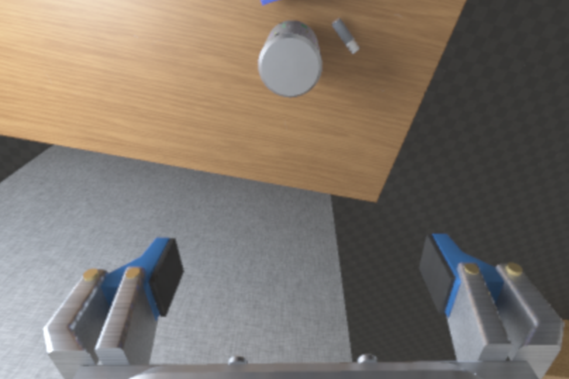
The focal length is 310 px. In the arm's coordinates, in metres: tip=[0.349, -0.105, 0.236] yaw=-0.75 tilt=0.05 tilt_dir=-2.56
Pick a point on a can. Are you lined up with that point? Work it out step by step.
Can: at (290, 59)
Going straight down, the gripper lands at: (300, 74)
Error right in the picture ≈ -0.011 m
Error up in the picture ≈ 0.017 m
Picture right, in the arm's axes = (cos(yaw), sin(yaw)) = (cos(-0.75), sin(-0.75)) = (0.732, -0.682)
Picture up, in the arm's axes = (-sin(yaw), cos(yaw)) = (0.682, 0.732)
Move = error right × picture right + error up × picture up = -0.011 × (0.732, -0.682) + 0.017 × (0.682, 0.732) = (0.004, 0.020) m
Target = tip + move = (0.349, -0.105) + (0.004, 0.020) = (0.353, -0.085) m
Length of the move = √(0.004² + 0.020²) = 0.02040 m
Lined up (within 0.02 m)? 0.02040 ≥ 0.02, so no
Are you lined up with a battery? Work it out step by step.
Battery: at (345, 35)
Going straight down, the gripper lands at: (300, 74)
Error right in the picture ≈ 0.062 m
Error up in the picture ≈ 0.024 m
Picture right, in the arm's axes = (cos(yaw), sin(yaw)) = (cos(-0.75), sin(-0.75)) = (0.732, -0.682)
Picture up, in the arm's axes = (-sin(yaw), cos(yaw)) = (0.682, 0.732)
Move = error right × picture right + error up × picture up = 0.062 × (0.732, -0.682) + 0.024 × (0.682, 0.732) = (0.062, -0.025) m
Target = tip + move = (0.349, -0.105) + (0.062, -0.025) = (0.411, -0.130) m
Length of the move = √(0.062² + (-0.025)²) = 0.067 m
Lined up (within 0.02 m)? 0.067 ≥ 0.02, so no
